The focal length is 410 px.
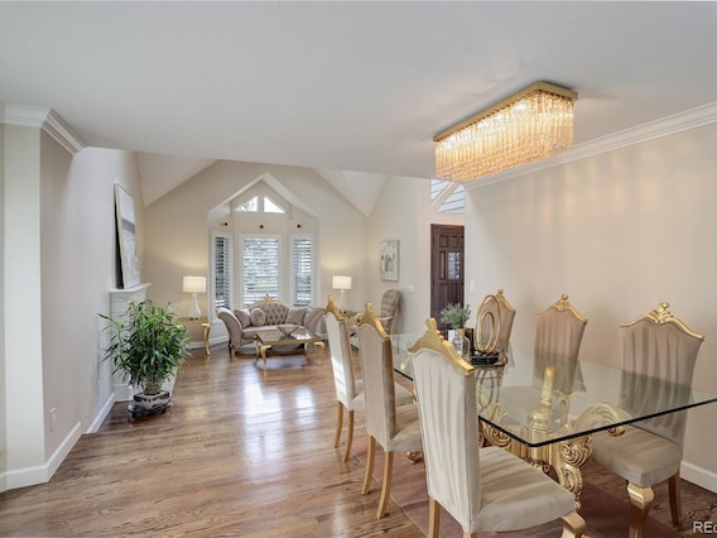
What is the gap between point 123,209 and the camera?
15.6 ft

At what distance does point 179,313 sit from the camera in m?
7.05

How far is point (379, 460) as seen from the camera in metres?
3.04

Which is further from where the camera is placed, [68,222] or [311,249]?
[311,249]

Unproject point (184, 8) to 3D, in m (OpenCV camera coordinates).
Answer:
(-0.64, -0.97, 1.54)

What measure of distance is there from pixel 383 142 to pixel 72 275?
261cm

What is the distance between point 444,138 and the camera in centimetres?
292

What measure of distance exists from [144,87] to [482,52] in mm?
1783

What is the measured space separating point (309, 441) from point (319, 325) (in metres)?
4.34

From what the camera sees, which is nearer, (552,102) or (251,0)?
(251,0)

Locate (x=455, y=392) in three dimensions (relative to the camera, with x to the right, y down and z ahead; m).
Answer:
(0.38, 0.48, 1.58)

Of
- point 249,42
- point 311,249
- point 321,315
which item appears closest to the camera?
point 249,42

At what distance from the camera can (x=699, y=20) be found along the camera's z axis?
1.55 meters

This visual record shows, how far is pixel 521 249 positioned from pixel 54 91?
12.4 ft

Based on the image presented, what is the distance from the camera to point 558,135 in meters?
2.32

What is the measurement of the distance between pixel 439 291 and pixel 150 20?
230 inches

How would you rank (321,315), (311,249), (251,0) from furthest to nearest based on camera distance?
(311,249)
(321,315)
(251,0)

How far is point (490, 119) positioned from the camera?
249 centimetres

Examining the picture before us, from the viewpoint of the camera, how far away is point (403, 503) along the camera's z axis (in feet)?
8.05

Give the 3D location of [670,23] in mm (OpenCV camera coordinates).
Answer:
(1233, -968, 1572)

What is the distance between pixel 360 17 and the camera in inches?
61.7

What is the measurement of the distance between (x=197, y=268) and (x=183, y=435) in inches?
165
